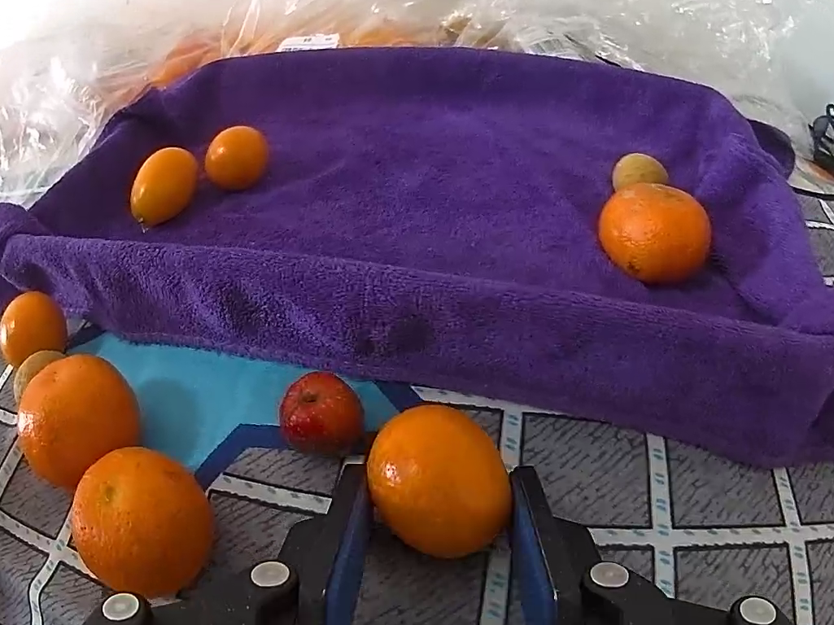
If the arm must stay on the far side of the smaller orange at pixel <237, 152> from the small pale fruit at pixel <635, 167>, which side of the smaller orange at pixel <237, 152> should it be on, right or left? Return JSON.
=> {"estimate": "left"}
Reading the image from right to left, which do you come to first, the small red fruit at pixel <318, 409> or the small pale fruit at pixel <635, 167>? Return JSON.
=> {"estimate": "the small pale fruit"}
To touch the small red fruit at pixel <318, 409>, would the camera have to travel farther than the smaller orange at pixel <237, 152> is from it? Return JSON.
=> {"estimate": "no"}
